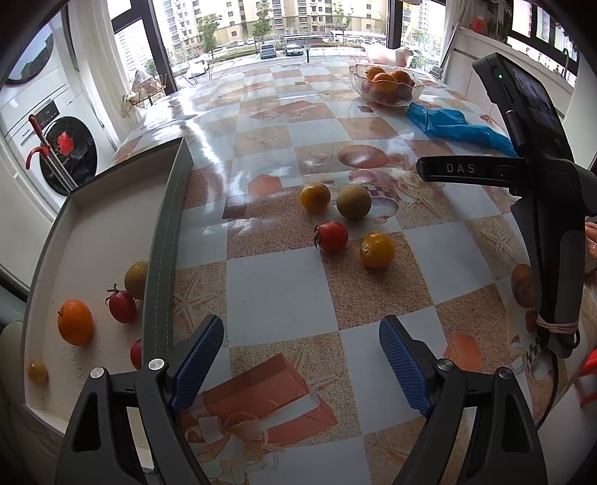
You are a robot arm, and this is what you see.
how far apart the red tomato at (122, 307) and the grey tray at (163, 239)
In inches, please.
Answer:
Approximately 2.3 in
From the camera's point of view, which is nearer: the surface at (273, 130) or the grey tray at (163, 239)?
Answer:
The grey tray at (163, 239)
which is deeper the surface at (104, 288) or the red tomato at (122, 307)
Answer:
The surface at (104, 288)
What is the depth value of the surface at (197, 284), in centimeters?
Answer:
Approximately 14.9 cm
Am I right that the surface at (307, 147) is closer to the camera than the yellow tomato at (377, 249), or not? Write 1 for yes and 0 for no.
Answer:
0
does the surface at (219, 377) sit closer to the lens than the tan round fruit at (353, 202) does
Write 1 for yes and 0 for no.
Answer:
1
